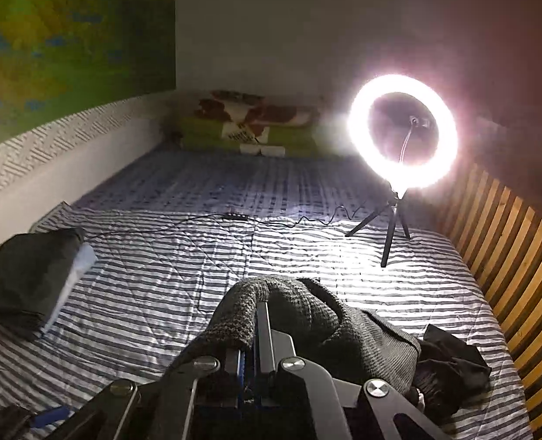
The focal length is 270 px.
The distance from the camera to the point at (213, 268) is 59.1 cm.
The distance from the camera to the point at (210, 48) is 151.3 cm.
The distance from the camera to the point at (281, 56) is 152.2 cm.
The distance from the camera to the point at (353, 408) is 5.8 cm.
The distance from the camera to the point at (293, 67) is 155.1 cm.
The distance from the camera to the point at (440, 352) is 31.9 cm.
